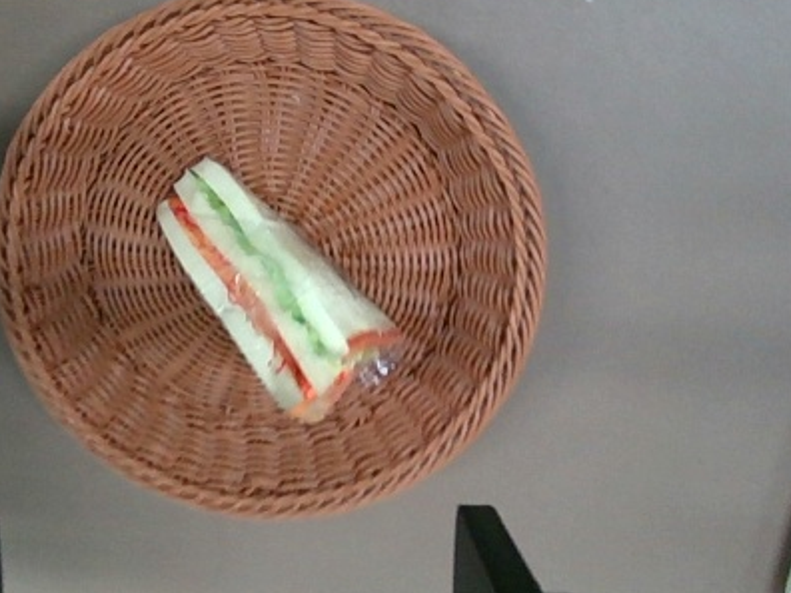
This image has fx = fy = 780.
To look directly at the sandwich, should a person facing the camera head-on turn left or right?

Right.

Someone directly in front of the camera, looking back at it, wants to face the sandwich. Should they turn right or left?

Right.

